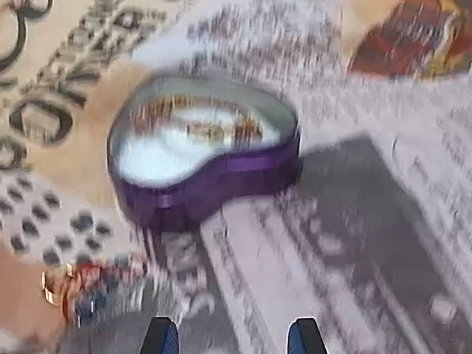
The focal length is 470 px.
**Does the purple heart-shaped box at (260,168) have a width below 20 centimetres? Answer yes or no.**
yes

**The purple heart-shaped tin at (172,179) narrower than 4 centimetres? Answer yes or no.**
no

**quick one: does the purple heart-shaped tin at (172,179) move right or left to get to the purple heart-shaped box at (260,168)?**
right

